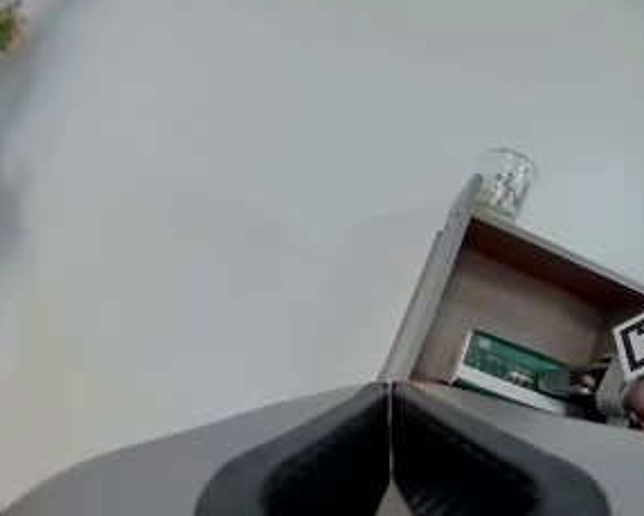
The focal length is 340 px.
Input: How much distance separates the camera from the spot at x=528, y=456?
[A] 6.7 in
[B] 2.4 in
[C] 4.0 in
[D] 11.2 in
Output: B
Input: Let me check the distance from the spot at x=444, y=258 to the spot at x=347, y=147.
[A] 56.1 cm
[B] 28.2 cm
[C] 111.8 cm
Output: B
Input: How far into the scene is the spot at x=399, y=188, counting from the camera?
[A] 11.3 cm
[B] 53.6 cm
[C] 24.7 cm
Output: B
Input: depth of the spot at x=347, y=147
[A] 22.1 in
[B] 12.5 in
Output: A
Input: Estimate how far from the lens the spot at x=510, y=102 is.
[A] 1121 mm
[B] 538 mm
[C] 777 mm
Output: B
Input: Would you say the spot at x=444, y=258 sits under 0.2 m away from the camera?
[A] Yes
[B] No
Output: B
